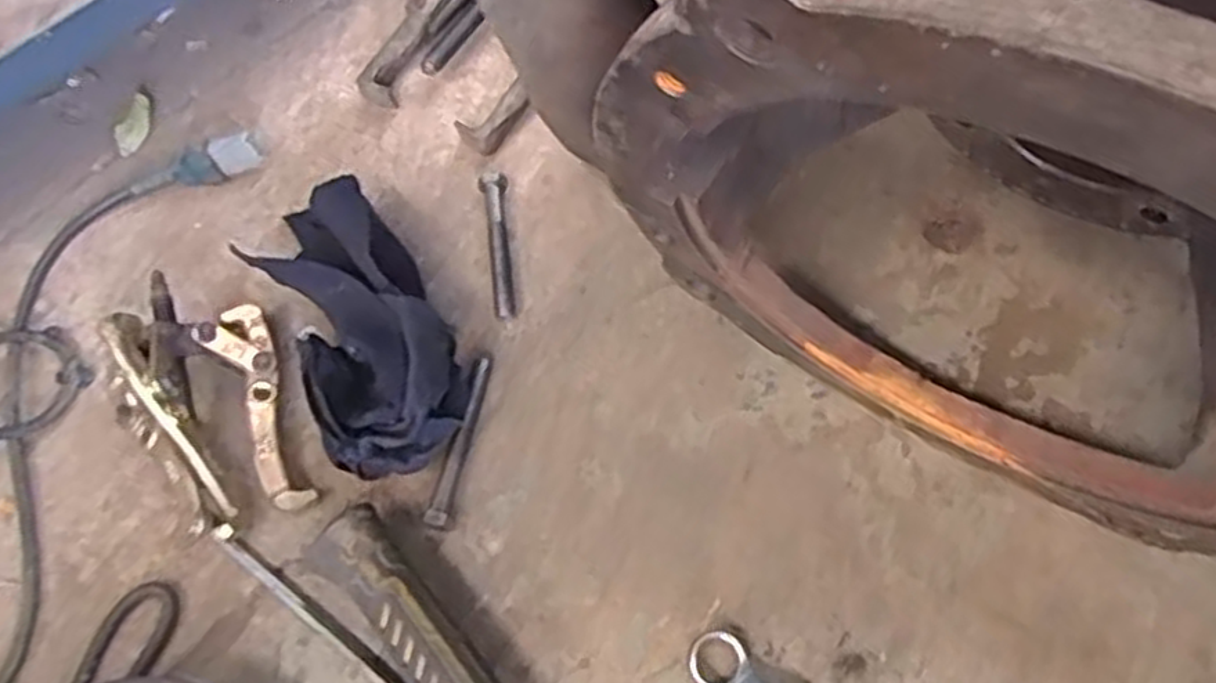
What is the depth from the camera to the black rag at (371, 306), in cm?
51.9
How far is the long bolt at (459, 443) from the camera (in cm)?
50.6
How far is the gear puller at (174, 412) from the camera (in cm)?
49.1
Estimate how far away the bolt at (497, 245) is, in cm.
56.3
